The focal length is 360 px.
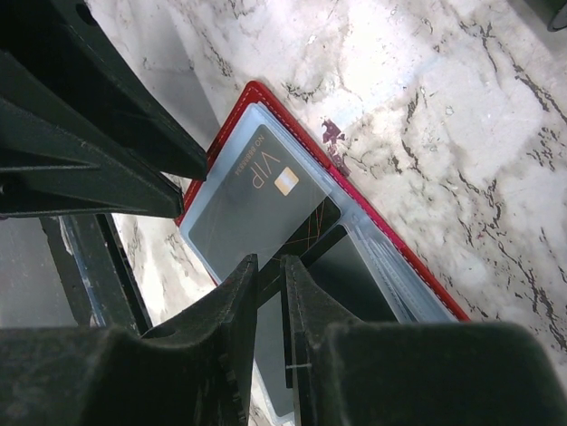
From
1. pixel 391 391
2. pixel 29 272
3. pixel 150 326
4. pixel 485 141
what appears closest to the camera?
pixel 391 391

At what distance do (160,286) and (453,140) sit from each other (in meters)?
0.217

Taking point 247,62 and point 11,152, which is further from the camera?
point 247,62

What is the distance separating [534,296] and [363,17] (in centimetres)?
11.4

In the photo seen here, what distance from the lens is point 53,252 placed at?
1.256 ft

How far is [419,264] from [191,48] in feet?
0.531

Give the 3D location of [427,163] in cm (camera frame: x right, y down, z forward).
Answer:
(5.2, -1.8, 12.7)

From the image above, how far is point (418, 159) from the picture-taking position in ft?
0.422

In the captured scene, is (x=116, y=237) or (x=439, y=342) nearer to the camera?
(x=439, y=342)

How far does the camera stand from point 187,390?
54 millimetres

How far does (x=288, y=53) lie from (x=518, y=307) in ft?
0.437

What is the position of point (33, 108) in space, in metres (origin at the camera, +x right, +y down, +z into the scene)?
(-0.085, -0.036, 0.121)

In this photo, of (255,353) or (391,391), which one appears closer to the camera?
(391,391)

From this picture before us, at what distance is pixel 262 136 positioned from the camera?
0.157m

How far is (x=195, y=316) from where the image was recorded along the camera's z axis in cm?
8.3

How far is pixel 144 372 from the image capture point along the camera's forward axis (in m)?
0.040

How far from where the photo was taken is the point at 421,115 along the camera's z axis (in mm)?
125

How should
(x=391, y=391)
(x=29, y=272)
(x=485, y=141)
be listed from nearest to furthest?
(x=391, y=391), (x=485, y=141), (x=29, y=272)

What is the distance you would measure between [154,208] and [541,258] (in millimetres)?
145

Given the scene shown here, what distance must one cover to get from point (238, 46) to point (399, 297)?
13.7 cm

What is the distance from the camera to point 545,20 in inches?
3.47

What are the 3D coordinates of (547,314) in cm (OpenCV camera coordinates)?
(8.4, 3.2, 11.1)

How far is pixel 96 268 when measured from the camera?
1.074ft
